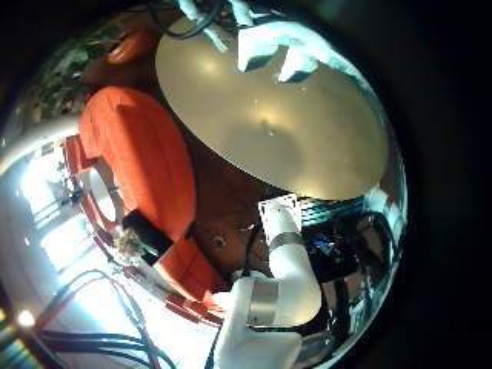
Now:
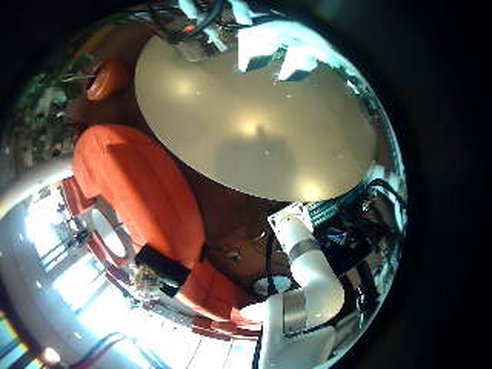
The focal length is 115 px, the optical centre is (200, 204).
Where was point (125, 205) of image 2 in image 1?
[123, 167]
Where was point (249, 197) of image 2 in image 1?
[247, 185]
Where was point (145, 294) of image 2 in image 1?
[126, 258]
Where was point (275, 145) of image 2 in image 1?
[280, 130]
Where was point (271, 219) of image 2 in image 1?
[261, 204]
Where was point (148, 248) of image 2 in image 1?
[137, 213]
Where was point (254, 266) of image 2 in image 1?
[236, 255]
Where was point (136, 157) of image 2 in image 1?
[143, 121]
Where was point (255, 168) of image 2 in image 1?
[255, 147]
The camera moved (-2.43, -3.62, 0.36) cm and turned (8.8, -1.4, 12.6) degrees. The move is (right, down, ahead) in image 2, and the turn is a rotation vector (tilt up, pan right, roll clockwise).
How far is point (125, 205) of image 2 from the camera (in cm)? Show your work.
Same point in image 1: (123, 167)
Lens distortion: too large to triangulate
Depth by eye ~ 66.8 cm
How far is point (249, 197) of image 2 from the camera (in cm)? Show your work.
Same point in image 1: (247, 185)
Lens distortion: small
Corrected for the turn = (247, 185) rotated by (-8.8, 1.4, -12.6) degrees = (246, 193)
Shift in y = 193 - 197 = -4 px, too small to triangulate
Depth by eye ~ 99.6 cm
